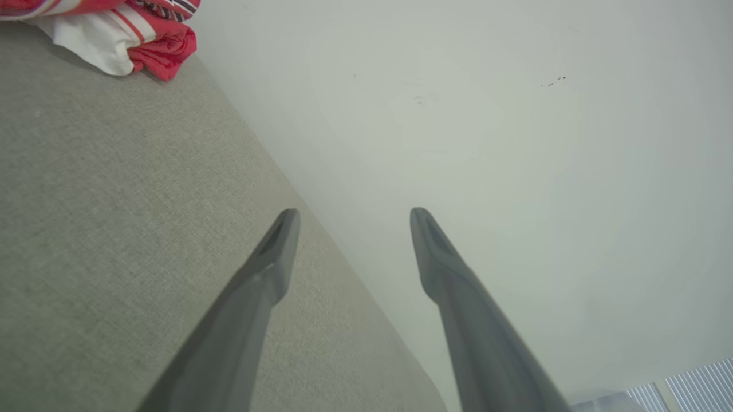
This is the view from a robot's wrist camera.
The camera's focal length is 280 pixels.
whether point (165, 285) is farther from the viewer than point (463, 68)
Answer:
No.
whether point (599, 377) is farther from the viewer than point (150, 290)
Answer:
Yes.
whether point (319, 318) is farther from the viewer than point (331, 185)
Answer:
No.
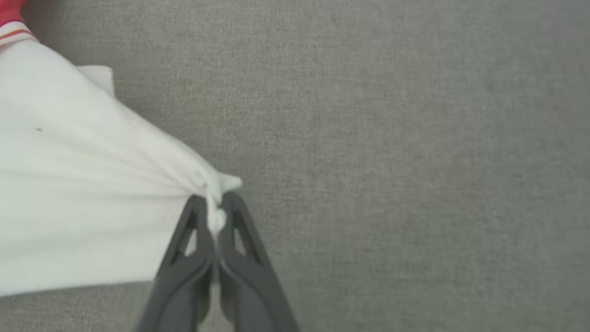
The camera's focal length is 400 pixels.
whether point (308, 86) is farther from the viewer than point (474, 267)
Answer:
Yes.
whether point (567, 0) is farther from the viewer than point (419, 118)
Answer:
Yes.
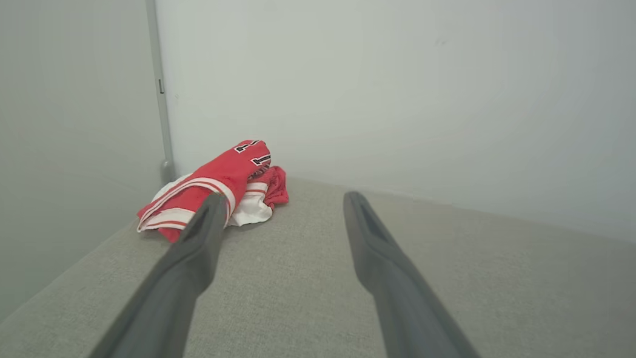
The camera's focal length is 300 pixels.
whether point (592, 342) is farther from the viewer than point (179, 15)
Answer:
No.
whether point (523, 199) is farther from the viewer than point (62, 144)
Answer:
Yes.
